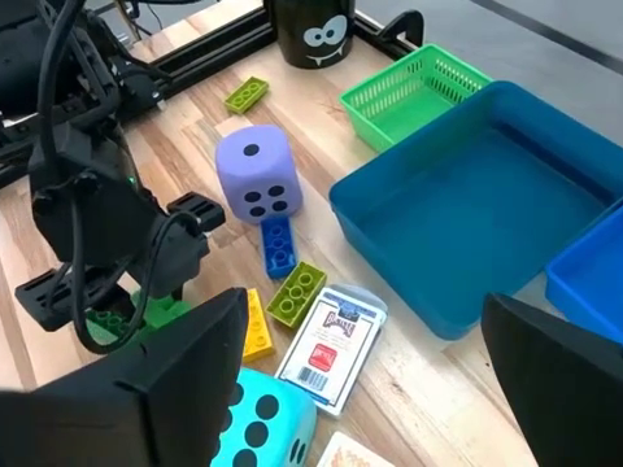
Determine whether the spot at pixel (470,380) is located at a distance greater than 20 centimeters from the camera. (Y/N) -> Y.
distance from camera to the purple die at (256,174)? Report lengths in cm. A rough figure will do. -> 43 centimeters.
I'd like the distance from the camera to the spot at pixel (602,75). Report lengths in cm. A rough figure will do. -> Close to 175 centimeters.
Depth estimate for the spot at pixel (219,105), please. Report lengths in cm. A rough figure will do. -> Depth: 62 centimeters.
Distance between the purple die at (256,174) and the spot at pixel (219,105) please
Report lengths in cm. A rough figure will do. -> Somewhere around 24 centimeters.
What depth does the camera see the spot at pixel (570,270) at? Report lengths in cm. A rough figure will do. -> Roughly 39 centimeters from the viewpoint.
Based on this photo, what's the distance between the spot at pixel (421,270) and the spot at pixel (287,223)? Report lengths in cm. A rough figure will do. -> Roughly 15 centimeters.
